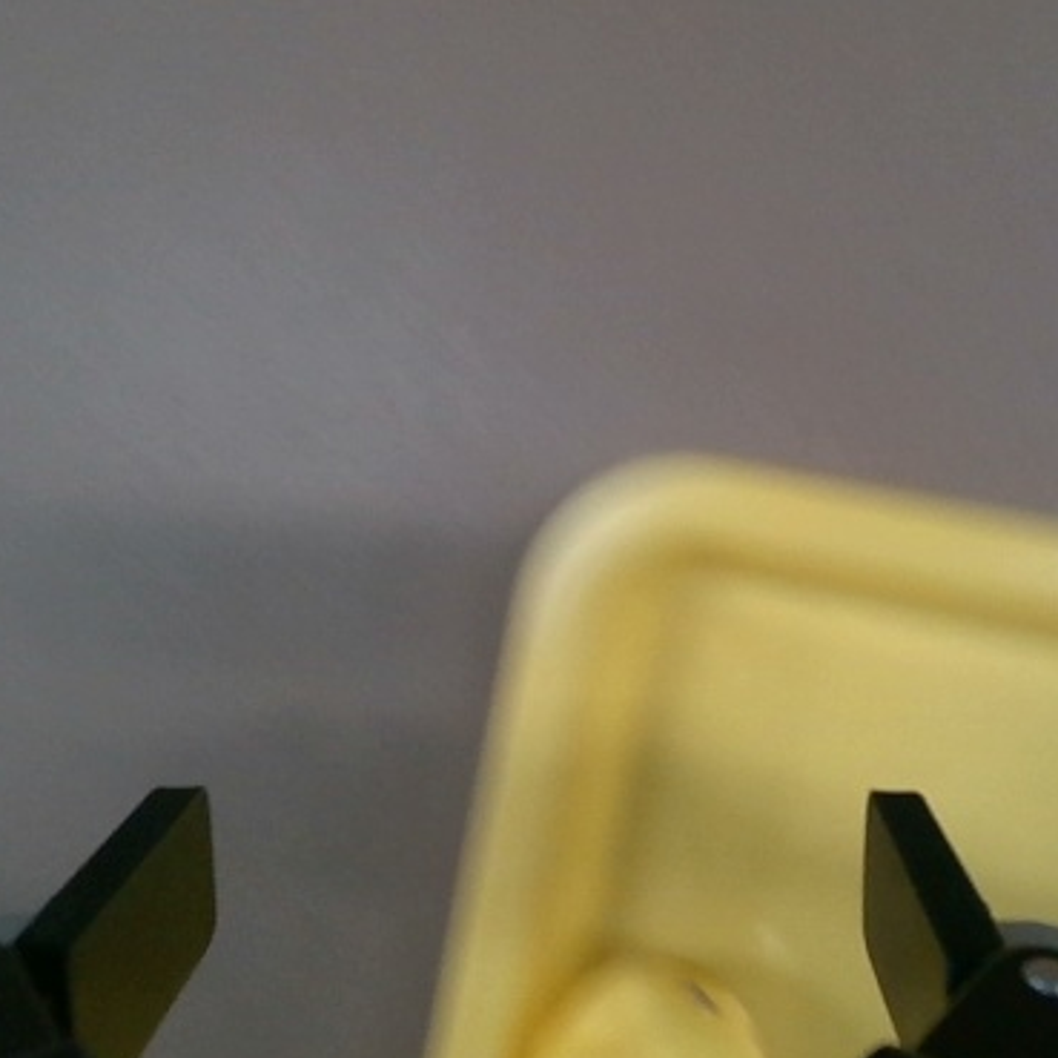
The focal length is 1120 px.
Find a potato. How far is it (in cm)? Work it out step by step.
Position in the image: (646, 1047)
Edge pixels: (534, 1037), (758, 1037)
Span in the image = 758 - 534 = 224 px
Physical span ≈ 4.9 cm
Depth = focal length * physical span / span in the image = 1120 * 4.9 / 224 = 24.5 cm
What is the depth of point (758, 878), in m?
0.255
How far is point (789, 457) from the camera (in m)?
0.257
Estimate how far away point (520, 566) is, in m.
0.273
